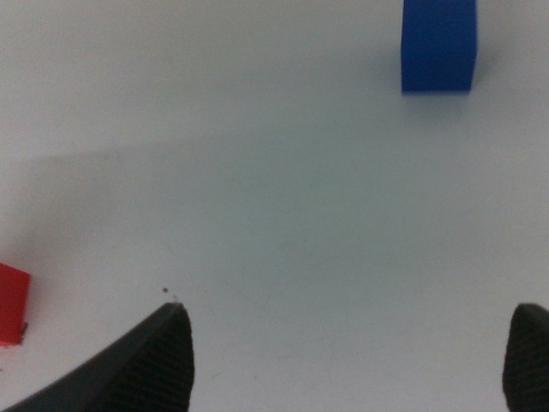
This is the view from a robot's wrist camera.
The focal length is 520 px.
**Question:** Does the blue cube near 438,42 appear on the left or right relative to the tool tip?
**Answer:** Right.

**Question:** Vertically, in the tool's frame, how far is it from the tool tip's line to the blue cube near 438,42? (Unit: millimetres)
**Answer:** Up by 52 mm.

**Question:** By how much should the gripper move forward to bring its tips level with the blue cube near 438,42? (Unit: millimetres)
**Answer:** Roughly 260 mm.

